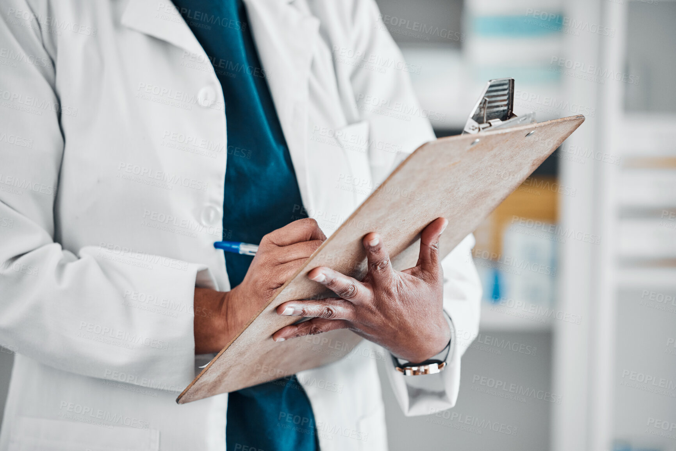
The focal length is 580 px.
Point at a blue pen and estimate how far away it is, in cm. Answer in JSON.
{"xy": [237, 247], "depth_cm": 47.0}
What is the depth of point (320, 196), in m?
0.55
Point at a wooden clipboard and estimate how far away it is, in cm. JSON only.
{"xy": [399, 223], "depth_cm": 35.9}
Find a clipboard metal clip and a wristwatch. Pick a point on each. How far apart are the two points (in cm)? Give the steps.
Clipboard metal clip: at (496, 109), depth ≈ 36.8 cm
Wristwatch: at (427, 364), depth ≈ 49.8 cm
Gap across the image ≈ 19.6 cm
Depth gap = 49.8 - 36.8 = 13.0 cm
Straight-line distance = √(gap across the image² + depth gap²) = √(19.6² + 13.0²) = 23.5 cm
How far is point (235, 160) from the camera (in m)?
0.51
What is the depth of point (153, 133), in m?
0.49
